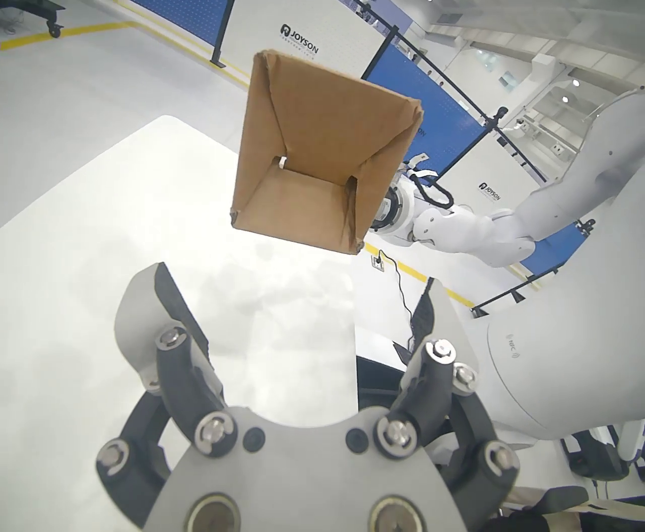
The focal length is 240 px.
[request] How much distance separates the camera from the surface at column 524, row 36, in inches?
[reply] The z-distance from the camera to the surface at column 524, row 36 is 138.8 in.
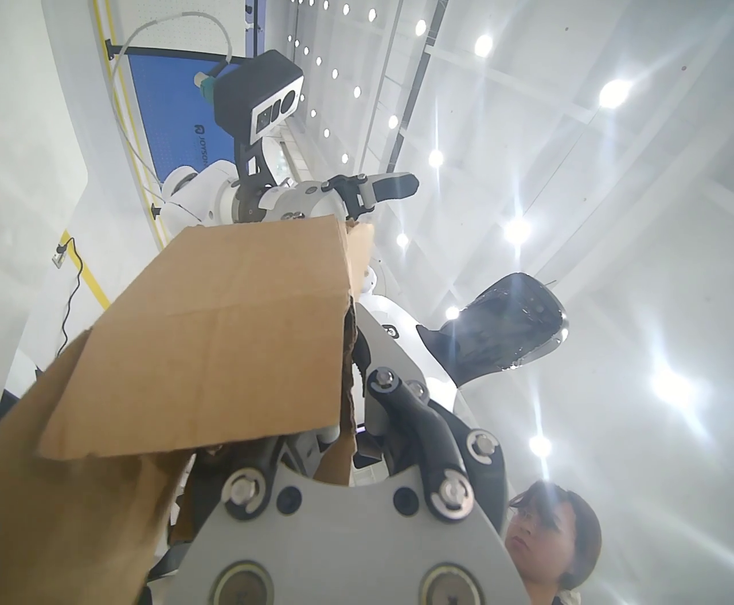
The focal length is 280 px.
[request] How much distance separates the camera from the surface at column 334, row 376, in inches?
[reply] The z-distance from the camera to the surface at column 334, row 376 is 3.1 in.
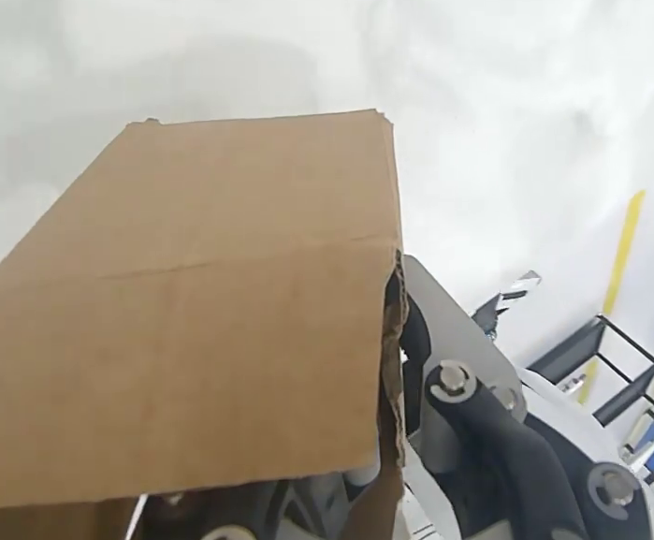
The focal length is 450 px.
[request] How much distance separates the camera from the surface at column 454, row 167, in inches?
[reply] The z-distance from the camera to the surface at column 454, row 167 is 11.2 in.
